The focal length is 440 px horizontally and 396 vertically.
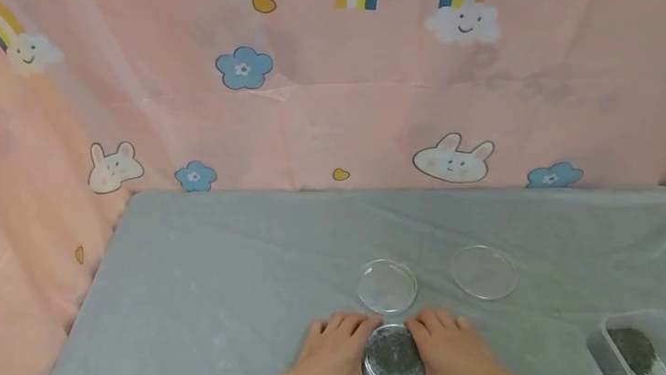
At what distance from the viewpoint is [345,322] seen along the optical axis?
0.633 meters

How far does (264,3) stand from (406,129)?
0.990 feet

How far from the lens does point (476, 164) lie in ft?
2.507

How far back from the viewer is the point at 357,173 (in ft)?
2.631

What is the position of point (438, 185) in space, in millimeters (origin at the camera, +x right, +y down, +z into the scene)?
(185, -5, 804)

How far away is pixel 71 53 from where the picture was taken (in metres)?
0.633

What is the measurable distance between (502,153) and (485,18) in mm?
263

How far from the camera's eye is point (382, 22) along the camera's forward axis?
579mm

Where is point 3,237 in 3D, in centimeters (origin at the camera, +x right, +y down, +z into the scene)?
(-41.8, 7.1, 54.0)

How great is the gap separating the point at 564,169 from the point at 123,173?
786 millimetres

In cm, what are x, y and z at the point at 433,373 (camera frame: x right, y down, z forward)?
(11.6, 23.9, 54.8)

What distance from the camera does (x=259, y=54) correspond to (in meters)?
0.638

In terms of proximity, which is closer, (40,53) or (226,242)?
(40,53)

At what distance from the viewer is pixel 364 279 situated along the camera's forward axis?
2.282 ft

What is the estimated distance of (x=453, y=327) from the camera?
593 mm

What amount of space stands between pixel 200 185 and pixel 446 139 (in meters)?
0.459

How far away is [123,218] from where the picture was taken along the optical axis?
811 millimetres

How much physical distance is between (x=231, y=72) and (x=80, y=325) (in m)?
0.493

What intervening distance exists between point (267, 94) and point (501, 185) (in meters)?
0.441
